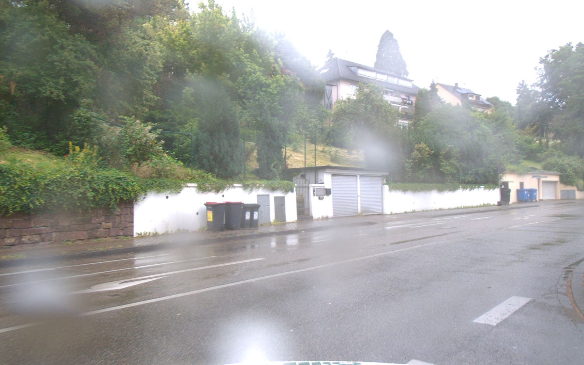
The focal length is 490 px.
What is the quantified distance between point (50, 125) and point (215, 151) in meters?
6.71

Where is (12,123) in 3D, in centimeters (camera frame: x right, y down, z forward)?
(-1007, -188, 1737)

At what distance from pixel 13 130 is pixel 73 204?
6.65 metres

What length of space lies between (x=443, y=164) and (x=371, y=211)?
9.47m

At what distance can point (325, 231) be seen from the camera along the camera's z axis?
24519mm

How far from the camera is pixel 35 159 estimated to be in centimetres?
1679

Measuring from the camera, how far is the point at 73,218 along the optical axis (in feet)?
47.5

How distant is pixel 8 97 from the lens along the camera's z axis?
17468 mm

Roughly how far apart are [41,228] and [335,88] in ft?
194

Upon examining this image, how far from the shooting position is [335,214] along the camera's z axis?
83.5ft

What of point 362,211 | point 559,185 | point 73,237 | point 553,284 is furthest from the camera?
point 559,185

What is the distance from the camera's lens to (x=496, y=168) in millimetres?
41535

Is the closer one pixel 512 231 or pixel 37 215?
pixel 37 215

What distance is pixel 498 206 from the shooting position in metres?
36.8

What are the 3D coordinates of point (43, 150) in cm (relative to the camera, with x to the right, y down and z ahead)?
(-939, -102, 1819)

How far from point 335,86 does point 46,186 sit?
59227 mm

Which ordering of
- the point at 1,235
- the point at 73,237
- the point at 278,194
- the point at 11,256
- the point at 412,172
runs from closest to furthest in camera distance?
the point at 11,256 → the point at 1,235 → the point at 73,237 → the point at 278,194 → the point at 412,172

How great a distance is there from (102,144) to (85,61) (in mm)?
3399

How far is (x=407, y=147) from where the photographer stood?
31.3 m

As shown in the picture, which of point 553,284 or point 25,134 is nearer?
point 553,284

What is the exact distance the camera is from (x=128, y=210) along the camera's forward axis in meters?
16.0

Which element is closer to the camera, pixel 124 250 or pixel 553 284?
pixel 553 284

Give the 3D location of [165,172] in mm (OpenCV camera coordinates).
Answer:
(-4683, -241, 17590)
